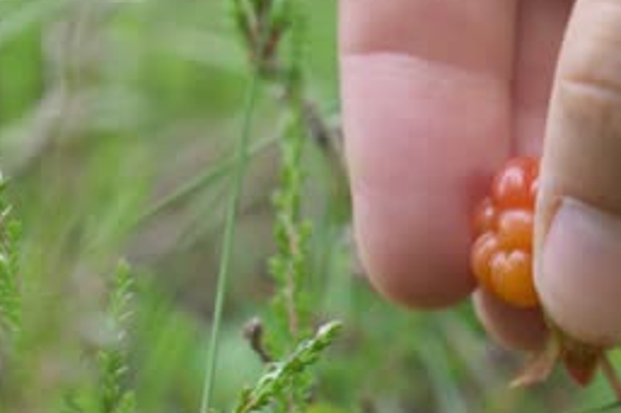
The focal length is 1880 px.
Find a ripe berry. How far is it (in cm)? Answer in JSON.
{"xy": [508, 235], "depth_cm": 21.1}
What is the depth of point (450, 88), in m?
0.24
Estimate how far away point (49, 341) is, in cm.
16.1
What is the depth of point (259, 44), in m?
0.24
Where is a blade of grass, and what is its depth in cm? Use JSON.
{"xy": [221, 303], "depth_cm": 19.9}
